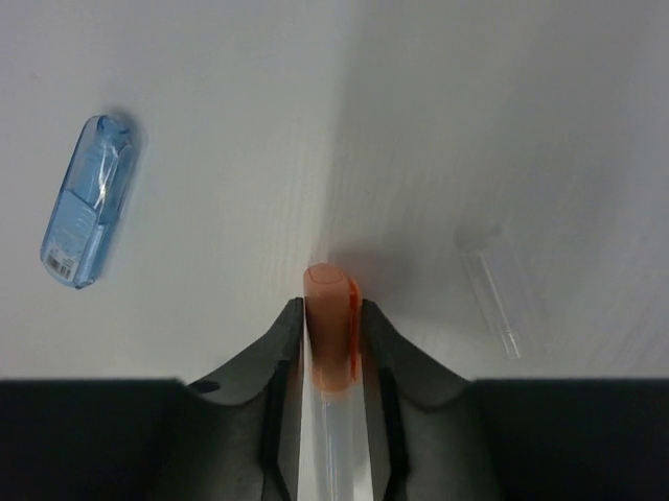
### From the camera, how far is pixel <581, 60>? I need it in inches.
Roughly 4.3 in.

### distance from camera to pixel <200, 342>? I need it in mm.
Estimated at 190 mm.

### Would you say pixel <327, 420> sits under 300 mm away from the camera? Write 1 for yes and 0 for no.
1

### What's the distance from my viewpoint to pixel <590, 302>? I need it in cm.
The camera is 12.9 cm from pixel <590, 302>.

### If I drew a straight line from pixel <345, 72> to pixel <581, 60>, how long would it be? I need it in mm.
About 66 mm, straight-line.

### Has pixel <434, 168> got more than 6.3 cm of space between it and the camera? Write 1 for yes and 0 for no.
1

